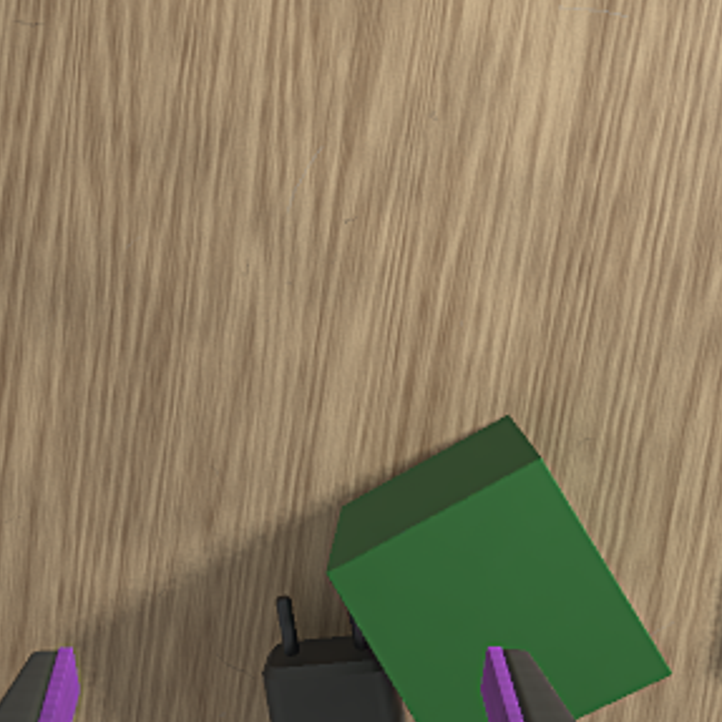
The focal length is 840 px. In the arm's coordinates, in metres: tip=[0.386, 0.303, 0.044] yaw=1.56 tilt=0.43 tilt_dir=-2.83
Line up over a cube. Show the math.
Cube: at (479, 584)
Where the gripper would land: (329, 497)
Gap right in the picture: about 0.036 m
Gap up in the picture: about -0.004 m
Picture right, in the arm's axes = (cos(yaw), sin(yaw)) = (cos(1.56), sin(1.56)) = (0.011, 1.000)
Picture up, in the arm's axes = (-sin(yaw), cos(yaw)) = (-1.000, 0.011)
Move = gap right * picture right + gap up * picture up = 0.036 * (0.011, 1.000) + (-0.004) * (-1.000, 0.011) = (0.004, 0.036) m
Target = tip + move = (0.386, 0.303) + (0.004, 0.036) = (0.390, 0.339) m
Length of the move = sqrt(0.004^2 + 0.036^2) = 0.036 m
Lined up before the move (within 0.02 m)? 0.036 >= 0.02, so no
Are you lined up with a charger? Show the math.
Charger: at (333, 715)
Where the gripper would land: (329, 497)
Gap right in the picture: about 0.003 m
Gap up in the picture: about -0.051 m
Picture right, in the arm's axes = (cos(yaw), sin(yaw)) = (cos(1.56), sin(1.56)) = (0.011, 1.000)
Picture up, in the arm's axes = (-sin(yaw), cos(yaw)) = (-1.000, 0.011)
Move = gap right * picture right + gap up * picture up = 0.003 * (0.011, 1.000) + (-0.051) * (-1.000, 0.011) = (0.051, 0.002) m
Target = tip + move = (0.386, 0.303) + (0.051, 0.002) = (0.437, 0.305) m
Length of the move = sqrt(0.051^2 + 0.002^2) = 0.051 m
Lined up (within 0.02 m)? 0.051 >= 0.02, so no
